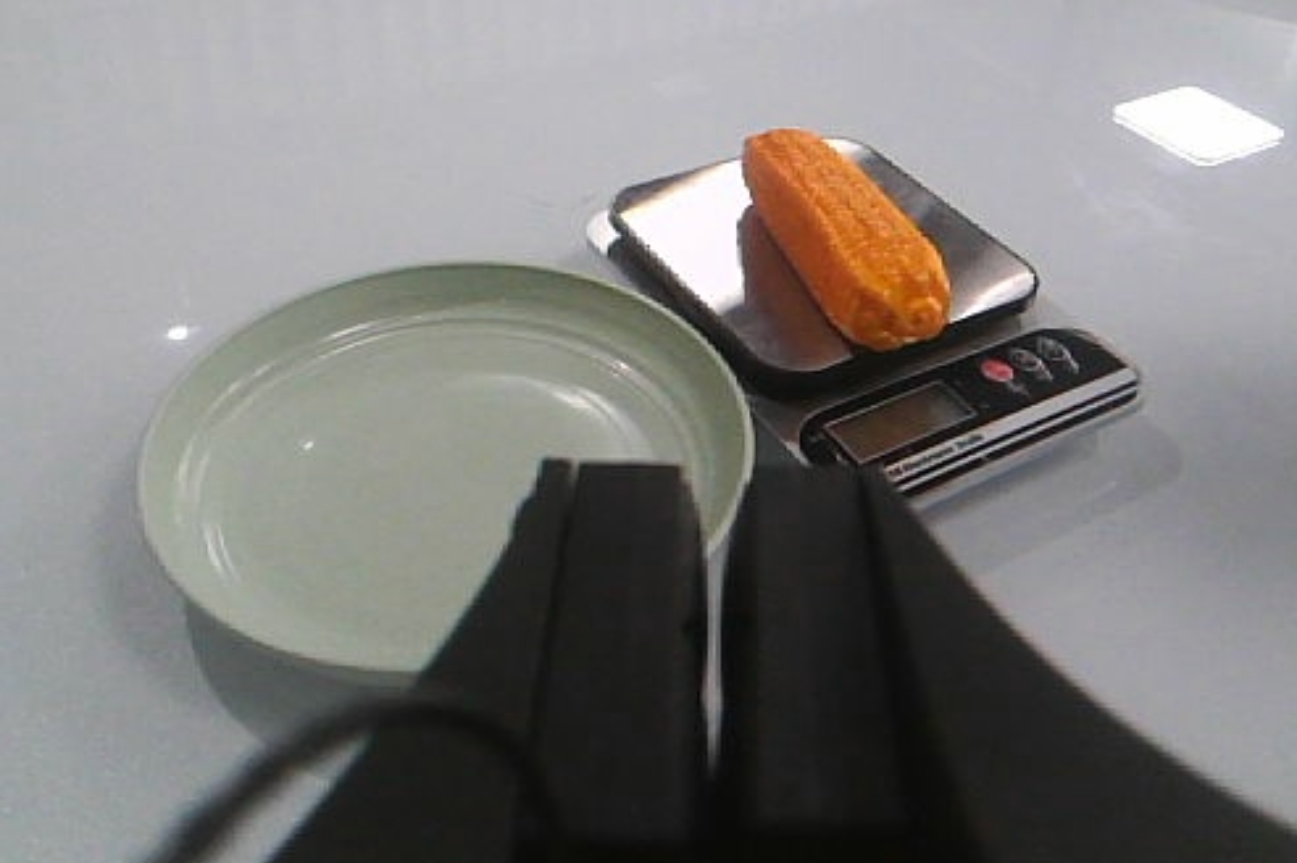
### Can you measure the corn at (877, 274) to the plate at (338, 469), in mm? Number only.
198

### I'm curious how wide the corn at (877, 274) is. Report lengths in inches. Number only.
1.8

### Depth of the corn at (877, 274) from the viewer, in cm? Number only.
45.0

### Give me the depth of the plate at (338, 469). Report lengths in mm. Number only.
446

